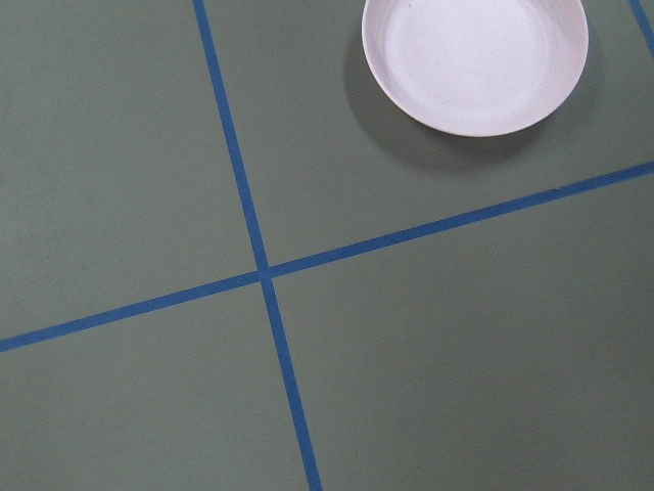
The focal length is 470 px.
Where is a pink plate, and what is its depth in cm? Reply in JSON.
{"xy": [471, 67], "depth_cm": 43.3}
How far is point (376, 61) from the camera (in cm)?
42.0
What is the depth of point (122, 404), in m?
0.395
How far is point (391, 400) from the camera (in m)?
0.392
